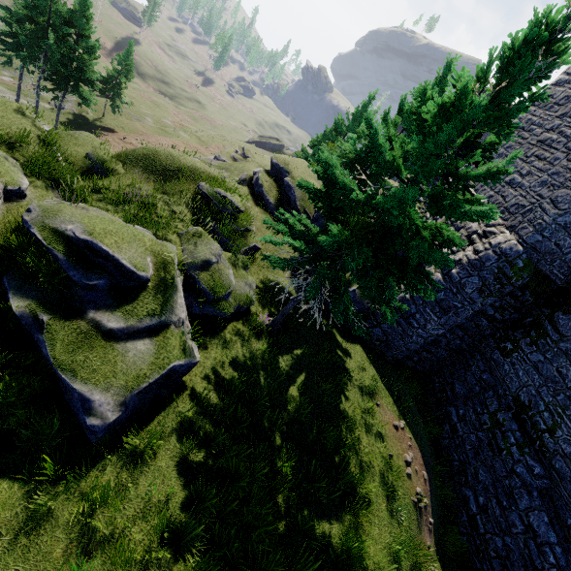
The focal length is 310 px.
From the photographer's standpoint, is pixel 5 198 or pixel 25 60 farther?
pixel 25 60

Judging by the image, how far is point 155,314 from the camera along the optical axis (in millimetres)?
8587

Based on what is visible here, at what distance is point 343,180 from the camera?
8984mm

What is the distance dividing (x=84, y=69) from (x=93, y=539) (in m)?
37.5

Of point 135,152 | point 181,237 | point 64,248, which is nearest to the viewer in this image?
point 64,248

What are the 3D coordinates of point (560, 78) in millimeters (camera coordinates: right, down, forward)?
(15369, -11611, 16957)

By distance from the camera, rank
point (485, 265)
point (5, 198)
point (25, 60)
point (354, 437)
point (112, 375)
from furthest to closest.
point (25, 60)
point (485, 265)
point (354, 437)
point (5, 198)
point (112, 375)

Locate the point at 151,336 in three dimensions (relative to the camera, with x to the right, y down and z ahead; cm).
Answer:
(-367, 139, 854)

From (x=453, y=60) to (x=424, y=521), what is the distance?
1823 centimetres

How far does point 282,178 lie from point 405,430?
1768cm

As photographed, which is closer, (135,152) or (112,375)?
(112,375)

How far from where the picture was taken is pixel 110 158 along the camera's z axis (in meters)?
15.3

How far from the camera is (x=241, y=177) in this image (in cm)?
2433

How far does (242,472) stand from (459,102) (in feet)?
34.0

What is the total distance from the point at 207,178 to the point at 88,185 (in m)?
6.52

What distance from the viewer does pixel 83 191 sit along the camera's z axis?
11.9m

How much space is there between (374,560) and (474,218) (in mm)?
9247

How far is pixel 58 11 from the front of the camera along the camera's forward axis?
80.5 ft

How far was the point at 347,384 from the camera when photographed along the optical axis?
1290 cm

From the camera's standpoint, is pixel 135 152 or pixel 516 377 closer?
pixel 516 377

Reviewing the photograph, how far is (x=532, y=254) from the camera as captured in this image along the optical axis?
1379 cm

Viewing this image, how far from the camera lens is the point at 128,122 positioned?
44.4m

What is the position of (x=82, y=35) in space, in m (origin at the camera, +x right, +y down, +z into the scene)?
(-18.56, -22.93, 27.71)
